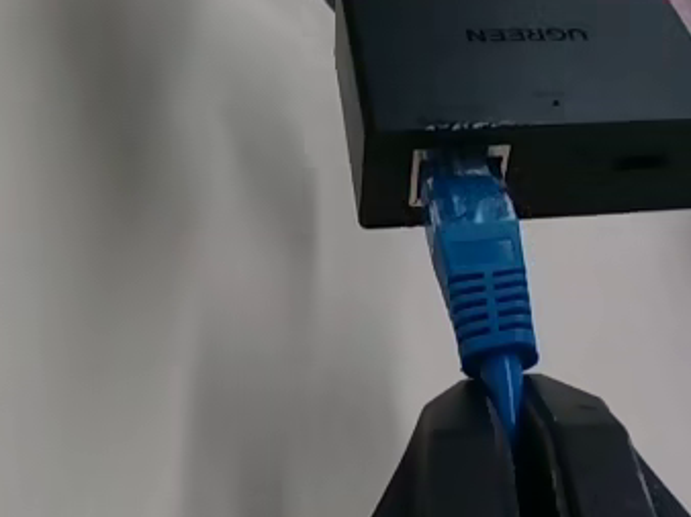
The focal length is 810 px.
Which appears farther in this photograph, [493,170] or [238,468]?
[238,468]

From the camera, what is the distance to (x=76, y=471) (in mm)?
157

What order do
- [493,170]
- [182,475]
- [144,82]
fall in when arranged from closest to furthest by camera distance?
[493,170]
[182,475]
[144,82]

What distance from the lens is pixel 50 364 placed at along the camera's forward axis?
0.551 ft

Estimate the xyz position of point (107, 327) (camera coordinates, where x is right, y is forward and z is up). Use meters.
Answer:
(-0.052, 0.181, -0.015)

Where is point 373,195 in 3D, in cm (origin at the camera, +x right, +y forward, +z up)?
(0.4, 12.5, 1.0)

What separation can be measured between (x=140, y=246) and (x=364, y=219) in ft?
0.30

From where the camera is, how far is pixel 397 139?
0.12m

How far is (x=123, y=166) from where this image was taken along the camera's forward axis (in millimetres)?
216

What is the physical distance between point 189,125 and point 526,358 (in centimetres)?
16.9

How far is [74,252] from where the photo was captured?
0.19 metres

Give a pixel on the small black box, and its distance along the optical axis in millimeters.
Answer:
[524, 86], 125 millimeters

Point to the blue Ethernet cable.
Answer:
(481, 280)

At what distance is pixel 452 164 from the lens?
0.12 m

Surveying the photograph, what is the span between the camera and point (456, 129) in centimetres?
11.8

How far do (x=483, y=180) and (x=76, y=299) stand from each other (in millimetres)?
104

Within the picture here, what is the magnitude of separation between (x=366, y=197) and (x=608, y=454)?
64mm

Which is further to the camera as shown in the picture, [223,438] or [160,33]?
[160,33]

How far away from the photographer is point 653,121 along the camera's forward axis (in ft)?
0.40
